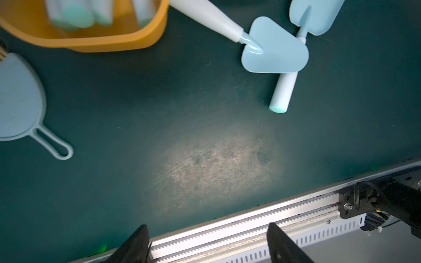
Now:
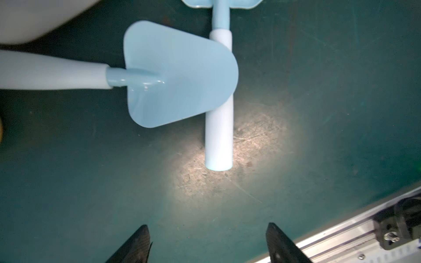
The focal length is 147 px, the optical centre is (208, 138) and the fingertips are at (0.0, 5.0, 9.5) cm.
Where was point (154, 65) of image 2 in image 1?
[263, 41]
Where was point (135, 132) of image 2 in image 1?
[231, 75]
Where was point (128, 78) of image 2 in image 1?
[250, 40]
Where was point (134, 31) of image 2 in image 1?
[260, 19]
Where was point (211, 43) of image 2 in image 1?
[297, 41]
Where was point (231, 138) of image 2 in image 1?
[290, 94]
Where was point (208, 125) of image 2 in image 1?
[280, 82]
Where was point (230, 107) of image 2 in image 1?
[295, 76]
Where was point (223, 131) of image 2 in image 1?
[288, 87]
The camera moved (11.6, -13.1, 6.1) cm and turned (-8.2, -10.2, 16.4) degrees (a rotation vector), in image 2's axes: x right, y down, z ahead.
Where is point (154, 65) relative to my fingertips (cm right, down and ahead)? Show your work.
Match in image 1: (263, 41)
Lens distortion: small
With the camera's turn undone = (263, 41) rotated by (8.2, 10.2, -16.4) degrees = (264, -21)
Parallax in x = 264 − 154 = 110 px
Pixels from centre = 264 − 208 = 56 px
Depth = (focal length × move right − pixels from centre × move ahead) / parallax = (147 × 11.6 − 56 × 6.1) / 110 = (1705.2 − 341.6) / 110 = 1363.6 / 110 = 12.4 cm
Right of the camera ≈ -4.6 cm
Down from the camera ≈ -5.8 cm
Offset = (right, down, depth) − fingertips = (-4.6, -5.8, 12.4) − (0.0, 5.0, 9.5) = (-4.6, -10.8, 2.9) cm
Between the fingers? no
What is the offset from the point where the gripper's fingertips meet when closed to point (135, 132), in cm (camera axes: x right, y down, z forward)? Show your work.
Match in image 1: (231, 75)
Lens distortion: small
With the camera's turn undone = (231, 75) rotated by (8.2, 10.2, -16.4) degrees = (237, 37)
Parallax in x = 237 − 135 = 102 px
Pixels from centre = 237 − 208 = 29 px
Depth = (focal length × move right − pixels from centre × move ahead) / parallax = (147 × 11.6 − 29 × 6.1) / 102 = (1705.2 − 176.9) / 102 = 1528.3 / 102 = 15.0 cm
Right of the camera = (x − centre x) × depth / focal length = (135 − 208) × 15.0 / 147 = -7.4 cm
Down from the camera = (y − centre y) × depth / focal length = (132 − 138) × 15.0 / 147 = -0.6 cm
Offset = (right, down, depth) − fingertips = (-7.4, -0.6, 15.0) − (0.0, 5.0, 9.5) = (-7.4, -5.6, 5.5) cm
Between the fingers? no
